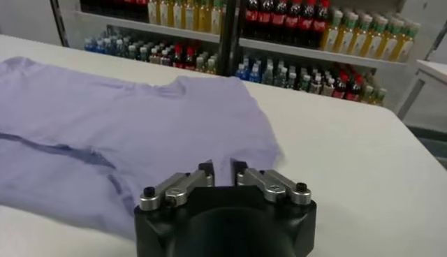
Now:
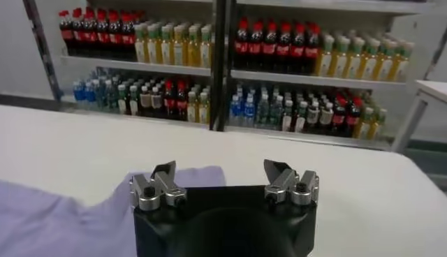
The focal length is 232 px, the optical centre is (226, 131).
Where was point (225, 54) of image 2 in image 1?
[235, 22]
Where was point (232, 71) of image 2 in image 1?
[241, 39]
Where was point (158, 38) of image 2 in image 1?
[171, 1]
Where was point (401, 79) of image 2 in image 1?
[403, 60]
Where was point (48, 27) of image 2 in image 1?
out of view
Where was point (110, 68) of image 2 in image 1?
[120, 28]
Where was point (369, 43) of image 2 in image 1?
[376, 21]
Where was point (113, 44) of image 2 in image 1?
[126, 3]
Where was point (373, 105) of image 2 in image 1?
[374, 84]
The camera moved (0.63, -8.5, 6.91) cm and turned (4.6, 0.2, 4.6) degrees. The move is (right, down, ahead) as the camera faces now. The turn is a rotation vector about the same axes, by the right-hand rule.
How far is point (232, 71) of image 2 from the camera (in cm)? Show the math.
Same point in image 1: (241, 39)
Lens distortion: small
Corrected for the turn = (241, 39) rotated by (-4.6, -0.2, -4.6) degrees = (233, 59)
Disparity in y = 59 - 71 = -12 px
Pixels from centre = 59 - 131 = -72 px
Depth = (focal length * move down - pixels from centre * move ahead) / disparity = (232 * (-8.5) - (-72) * 6.91) / (-12) = (-1972 - (-497.52)) / (-12) = -1474.48 / (-12) = 122.9 cm
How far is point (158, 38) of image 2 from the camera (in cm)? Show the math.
Same point in image 1: (171, 1)
Lens distortion: small
Corrected for the turn = (171, 1) rotated by (-4.6, -0.2, -4.6) degrees = (163, 29)
Disparity in y = 29 - 38 = -9 px, too small to triangulate
Estimated depth ~ 124.8 cm
